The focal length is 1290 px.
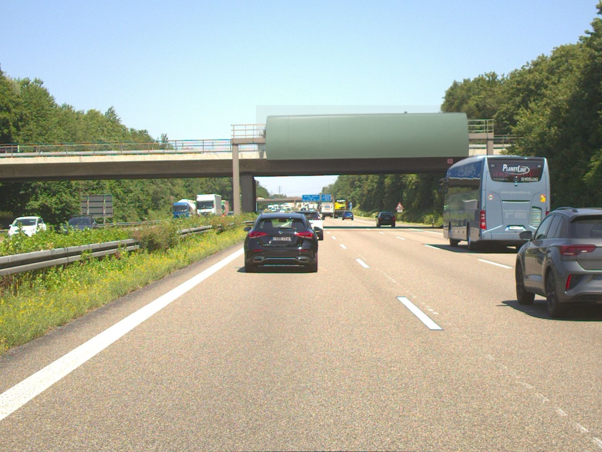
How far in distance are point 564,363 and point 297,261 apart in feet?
53.6

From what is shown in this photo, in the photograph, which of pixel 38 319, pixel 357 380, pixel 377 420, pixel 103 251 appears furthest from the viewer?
pixel 103 251

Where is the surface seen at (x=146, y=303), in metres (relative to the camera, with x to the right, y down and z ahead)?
(-2.44, 1.22, 20.47)

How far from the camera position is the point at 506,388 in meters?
11.1

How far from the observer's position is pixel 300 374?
470 inches

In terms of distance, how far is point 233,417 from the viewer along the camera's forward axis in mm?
9526

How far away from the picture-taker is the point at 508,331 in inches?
645

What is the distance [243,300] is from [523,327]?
6061 millimetres

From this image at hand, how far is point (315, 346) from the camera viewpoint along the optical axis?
14432mm

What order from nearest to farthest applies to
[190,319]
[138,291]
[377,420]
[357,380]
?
[377,420] < [357,380] < [190,319] < [138,291]

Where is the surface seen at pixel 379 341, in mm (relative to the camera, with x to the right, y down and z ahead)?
(917, 1336, 15058)

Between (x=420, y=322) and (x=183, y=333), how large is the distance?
11.6 ft

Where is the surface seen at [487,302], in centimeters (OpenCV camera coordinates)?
(306, 125, 2114)

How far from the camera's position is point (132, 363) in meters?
12.9

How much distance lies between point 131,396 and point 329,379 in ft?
6.65

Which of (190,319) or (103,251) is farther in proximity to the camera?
(103,251)

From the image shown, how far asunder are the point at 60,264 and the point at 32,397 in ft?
44.5

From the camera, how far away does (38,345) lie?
1466 cm

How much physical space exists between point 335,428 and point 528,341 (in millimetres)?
6506

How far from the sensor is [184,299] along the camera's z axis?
21.6 metres

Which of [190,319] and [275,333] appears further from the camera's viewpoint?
[190,319]

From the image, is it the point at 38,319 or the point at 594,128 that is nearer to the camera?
the point at 38,319

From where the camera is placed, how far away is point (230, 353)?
13.7 metres
